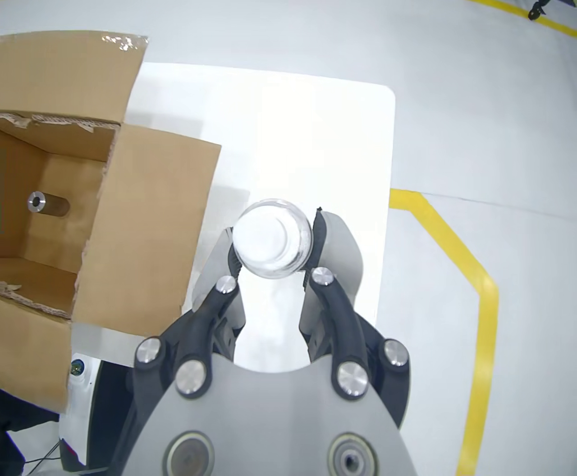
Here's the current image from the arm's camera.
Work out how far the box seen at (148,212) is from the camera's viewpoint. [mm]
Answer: Looks like 235 mm.
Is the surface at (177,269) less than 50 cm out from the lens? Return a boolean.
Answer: true
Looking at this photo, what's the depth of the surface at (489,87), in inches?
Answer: 40.5 in.
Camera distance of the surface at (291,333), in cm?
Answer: Depth: 36.3 cm.
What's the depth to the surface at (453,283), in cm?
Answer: 87.6 cm, roughly.
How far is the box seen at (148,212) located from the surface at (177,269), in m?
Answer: 0.071 m
